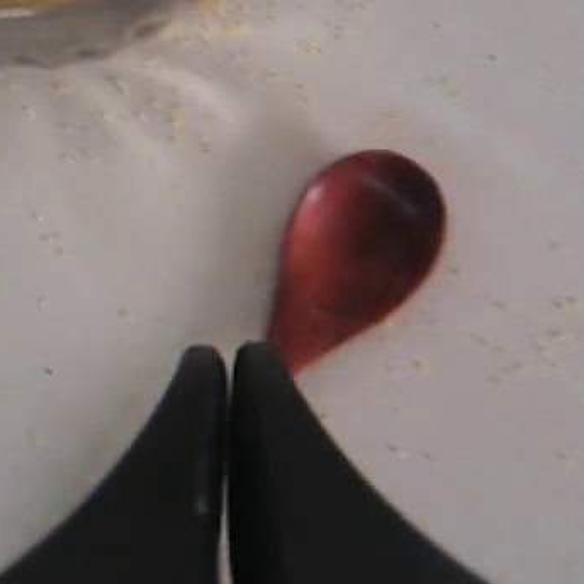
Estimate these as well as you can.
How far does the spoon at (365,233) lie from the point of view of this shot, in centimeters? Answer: Somewhere near 25.1 cm.
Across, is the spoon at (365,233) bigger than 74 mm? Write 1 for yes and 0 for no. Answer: 0
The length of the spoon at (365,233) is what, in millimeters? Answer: 63 mm end to end.
